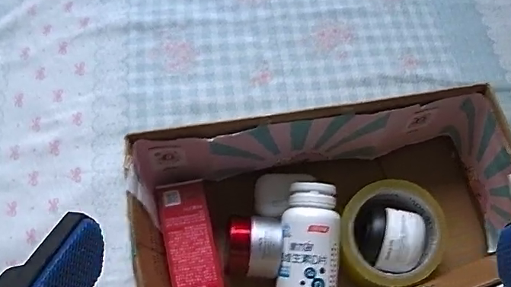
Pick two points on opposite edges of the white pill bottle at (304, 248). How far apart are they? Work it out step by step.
Real size ≈ 4.6 cm
Edges: (281, 247), (338, 251)
Size in pixels = √((338 − 281)² + (251 − 247)²) = 57 px
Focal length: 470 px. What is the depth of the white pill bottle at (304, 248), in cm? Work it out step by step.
Depth = focal length × real size ÷ size in pixels = 470 × 4.6 ÷ 57 = 37.9 cm
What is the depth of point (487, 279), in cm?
31.3
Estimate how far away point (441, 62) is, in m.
0.521
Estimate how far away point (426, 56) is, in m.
0.522
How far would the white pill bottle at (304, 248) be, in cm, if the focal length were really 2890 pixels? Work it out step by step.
Depth = focal length × real size ÷ size in pixels = 2890 × 4.6 ÷ 57 = 233.2 cm
